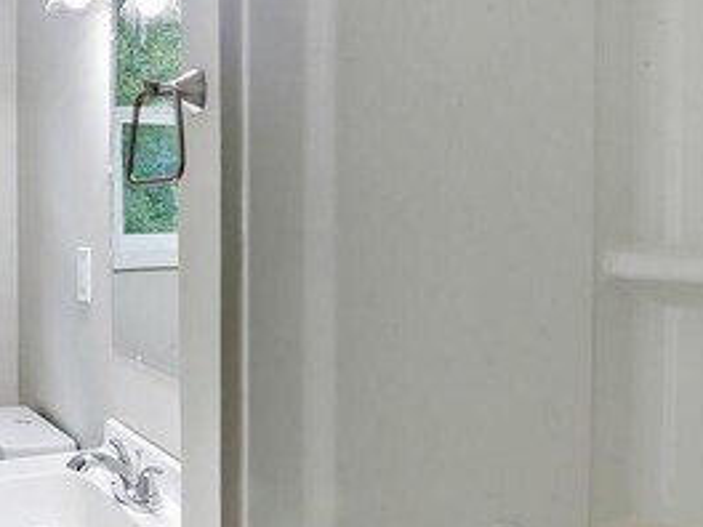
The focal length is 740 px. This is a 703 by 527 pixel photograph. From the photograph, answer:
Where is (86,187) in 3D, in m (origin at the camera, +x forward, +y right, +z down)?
(1.46, -0.55, -0.16)

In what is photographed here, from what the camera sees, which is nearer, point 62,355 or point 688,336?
point 688,336

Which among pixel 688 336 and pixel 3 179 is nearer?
pixel 688 336

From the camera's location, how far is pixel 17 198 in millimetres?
1861

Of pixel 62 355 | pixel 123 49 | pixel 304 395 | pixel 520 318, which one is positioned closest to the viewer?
pixel 304 395

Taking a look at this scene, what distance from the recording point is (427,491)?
72 cm

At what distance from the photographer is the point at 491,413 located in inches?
29.9

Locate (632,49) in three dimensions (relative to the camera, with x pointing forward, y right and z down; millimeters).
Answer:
(880, 295, -235)

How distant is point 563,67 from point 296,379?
0.43 meters

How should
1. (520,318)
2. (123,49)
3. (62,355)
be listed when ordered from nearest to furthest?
1. (520,318)
2. (123,49)
3. (62,355)

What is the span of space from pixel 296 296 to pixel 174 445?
640 millimetres

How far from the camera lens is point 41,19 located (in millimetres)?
1644

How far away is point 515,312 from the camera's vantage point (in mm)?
773

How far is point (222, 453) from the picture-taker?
0.63 m

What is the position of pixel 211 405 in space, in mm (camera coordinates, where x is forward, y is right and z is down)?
(633, -124, 123)

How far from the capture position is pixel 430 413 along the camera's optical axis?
720 millimetres

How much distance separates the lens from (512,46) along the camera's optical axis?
30.1 inches

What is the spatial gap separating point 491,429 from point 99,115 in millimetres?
984

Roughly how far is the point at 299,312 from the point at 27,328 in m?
1.41

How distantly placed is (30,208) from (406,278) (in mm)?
1381

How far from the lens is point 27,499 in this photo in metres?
1.17

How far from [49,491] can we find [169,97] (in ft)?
2.73

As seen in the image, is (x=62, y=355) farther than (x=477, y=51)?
Yes
